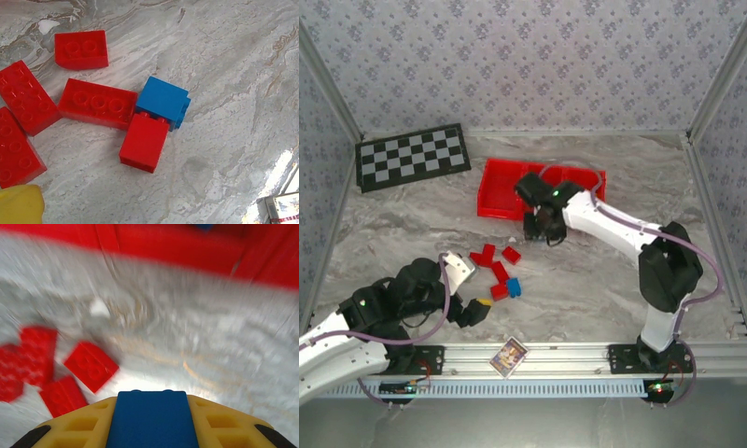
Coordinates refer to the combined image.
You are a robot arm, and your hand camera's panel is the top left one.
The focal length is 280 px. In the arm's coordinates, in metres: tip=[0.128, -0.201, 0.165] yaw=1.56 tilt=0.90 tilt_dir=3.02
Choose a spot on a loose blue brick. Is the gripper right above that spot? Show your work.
Loose blue brick: pixel (162, 99)
Spot straight below the gripper: (154, 215)
Error right in the image ≈ 0.002 m
Error up in the image ≈ 0.094 m
Image right, in the arm's axes = (cos(yaw), sin(yaw)) = (cos(1.56), sin(1.56)) = (0.011, 1.000)
Image up, in the arm's axes = (-sin(yaw), cos(yaw)) = (-1.000, 0.011)
Move = error right * image right + error up * image up = 0.002 * (0.011, 1.000) + 0.094 * (-1.000, 0.011) = (-0.094, 0.003) m
New position = tip + move = (0.128, -0.201) + (-0.094, 0.003) = (0.034, -0.198) m
Distance to move = sqrt((-0.094)^2 + 0.003^2) = 0.094 m
Lined up (within 0.02 m)? 0.094 >= 0.02, so no
